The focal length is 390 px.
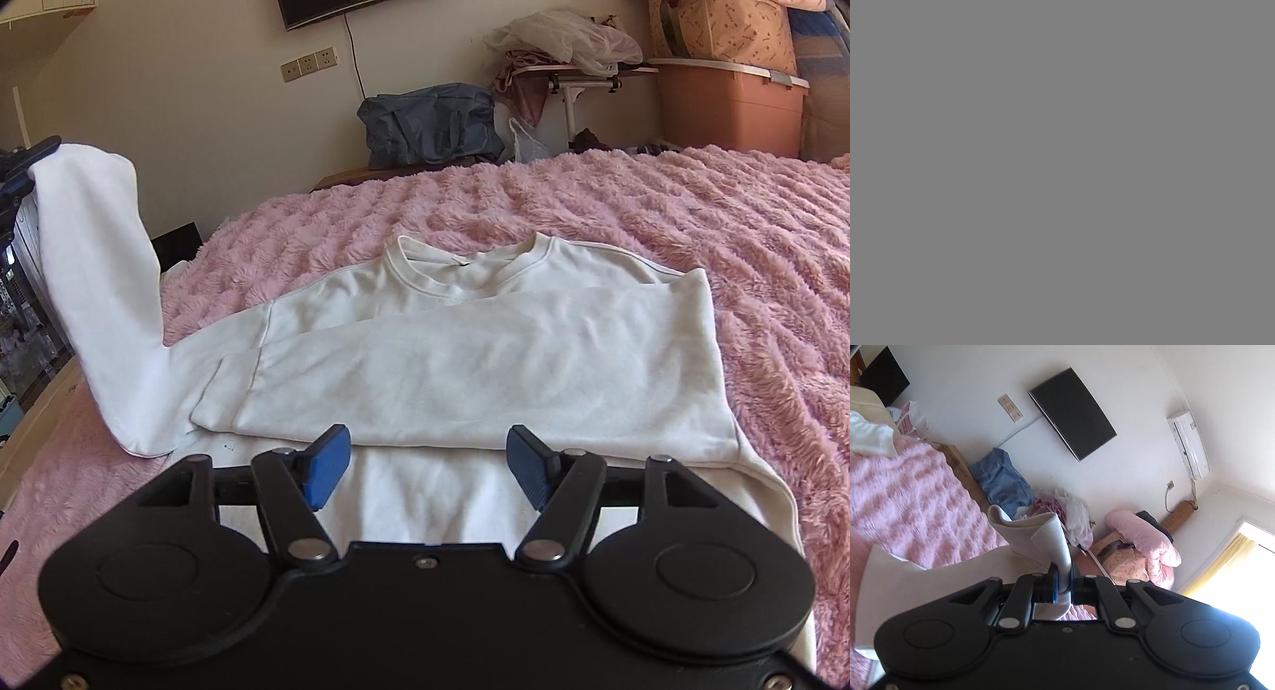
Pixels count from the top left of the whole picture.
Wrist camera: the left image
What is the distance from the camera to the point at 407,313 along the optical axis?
1.256ft

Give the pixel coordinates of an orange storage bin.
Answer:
(732, 106)

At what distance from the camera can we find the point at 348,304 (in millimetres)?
432

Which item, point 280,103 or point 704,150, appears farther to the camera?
point 280,103

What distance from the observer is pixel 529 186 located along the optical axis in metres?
0.632

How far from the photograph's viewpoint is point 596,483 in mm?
76

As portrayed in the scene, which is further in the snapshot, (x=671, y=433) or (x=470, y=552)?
(x=671, y=433)

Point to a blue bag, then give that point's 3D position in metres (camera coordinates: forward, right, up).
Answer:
(430,127), at (1.326, 0.017, 0.793)

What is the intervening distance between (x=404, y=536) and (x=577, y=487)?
0.162m

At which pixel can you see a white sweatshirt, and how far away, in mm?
[478, 340], 322 mm

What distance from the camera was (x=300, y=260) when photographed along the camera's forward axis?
0.570 metres

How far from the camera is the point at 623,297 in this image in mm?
330

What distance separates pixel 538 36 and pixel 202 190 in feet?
5.642

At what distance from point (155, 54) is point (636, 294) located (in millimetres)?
2315

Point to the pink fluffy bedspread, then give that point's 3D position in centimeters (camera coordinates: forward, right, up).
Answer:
(691, 223), at (40.9, 34.0, 14.9)

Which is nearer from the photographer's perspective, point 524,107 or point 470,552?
point 470,552

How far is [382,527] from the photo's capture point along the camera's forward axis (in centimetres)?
21.3

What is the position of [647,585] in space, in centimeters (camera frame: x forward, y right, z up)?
(4.2, 3.2, -3.6)

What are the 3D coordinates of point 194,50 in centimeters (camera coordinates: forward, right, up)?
(127.2, -112.4, 140.5)

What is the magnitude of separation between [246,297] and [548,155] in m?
1.288

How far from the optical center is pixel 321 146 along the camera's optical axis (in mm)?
1597
